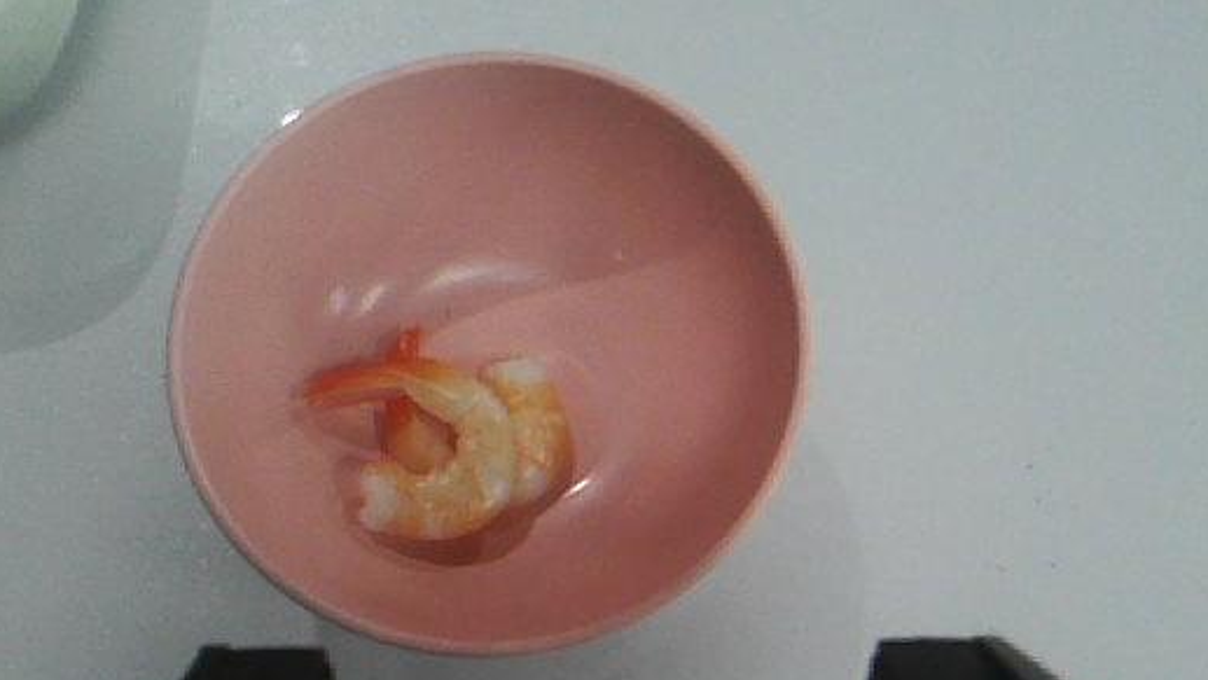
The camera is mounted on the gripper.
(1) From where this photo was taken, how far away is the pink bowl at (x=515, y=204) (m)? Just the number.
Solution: 0.294
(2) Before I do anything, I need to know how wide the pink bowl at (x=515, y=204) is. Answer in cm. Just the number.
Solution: 13.5
